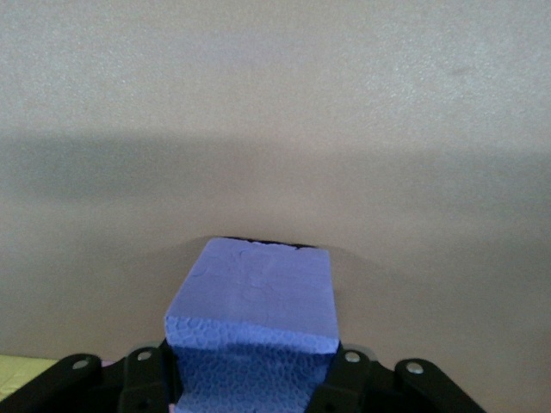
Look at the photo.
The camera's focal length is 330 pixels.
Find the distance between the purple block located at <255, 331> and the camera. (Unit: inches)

4.5

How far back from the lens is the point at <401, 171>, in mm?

159

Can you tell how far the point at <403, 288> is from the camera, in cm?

17.5

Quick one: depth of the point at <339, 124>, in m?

0.154

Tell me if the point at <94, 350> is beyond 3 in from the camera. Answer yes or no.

Yes.

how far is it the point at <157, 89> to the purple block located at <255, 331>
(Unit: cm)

11.4

